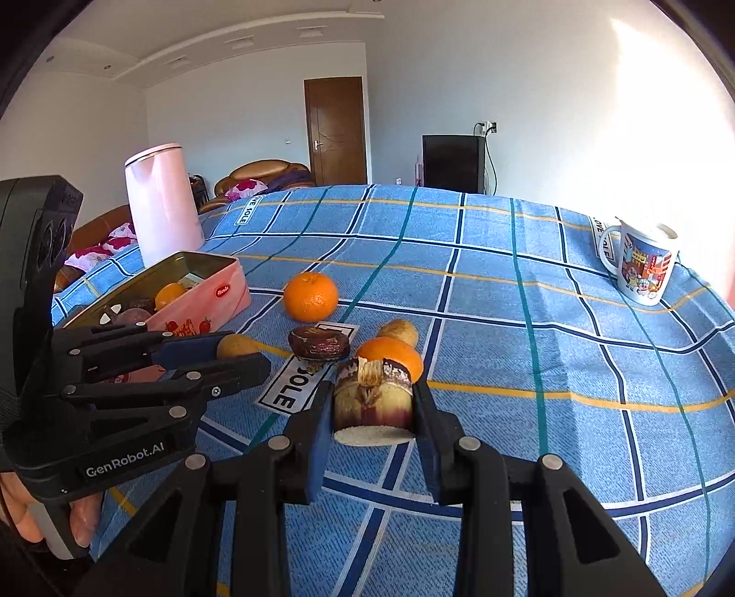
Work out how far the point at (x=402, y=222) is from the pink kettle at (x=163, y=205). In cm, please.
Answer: 40.5 cm
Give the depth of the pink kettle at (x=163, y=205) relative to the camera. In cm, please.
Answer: 35.9 cm
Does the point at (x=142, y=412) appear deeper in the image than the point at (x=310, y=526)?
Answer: nope
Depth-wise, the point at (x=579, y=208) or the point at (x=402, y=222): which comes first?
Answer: the point at (x=402, y=222)
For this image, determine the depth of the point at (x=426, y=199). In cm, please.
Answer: 40.1 cm
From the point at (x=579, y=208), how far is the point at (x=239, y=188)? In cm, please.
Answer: 353.8 cm
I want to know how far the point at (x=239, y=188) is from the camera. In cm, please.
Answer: 303.9 cm
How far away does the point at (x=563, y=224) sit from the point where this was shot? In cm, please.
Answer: 33.1 cm
